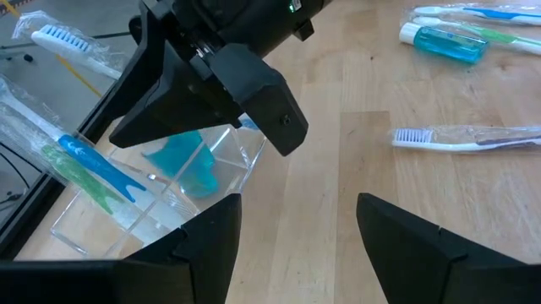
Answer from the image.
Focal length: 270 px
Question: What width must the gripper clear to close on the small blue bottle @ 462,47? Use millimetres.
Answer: roughly 26 mm

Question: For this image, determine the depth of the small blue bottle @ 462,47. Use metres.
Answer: roughly 0.286 m

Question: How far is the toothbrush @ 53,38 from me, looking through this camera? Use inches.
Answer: roughly 7.0 in

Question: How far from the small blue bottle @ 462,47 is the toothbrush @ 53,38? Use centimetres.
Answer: roughly 36.4 cm

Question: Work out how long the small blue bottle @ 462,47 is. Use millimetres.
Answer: roughly 90 mm

